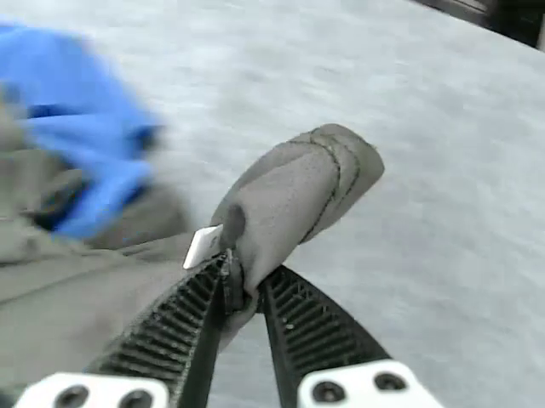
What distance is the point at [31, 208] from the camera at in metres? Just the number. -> 0.237
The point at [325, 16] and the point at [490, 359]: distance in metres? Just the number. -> 0.259
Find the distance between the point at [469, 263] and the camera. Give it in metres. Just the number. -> 0.261
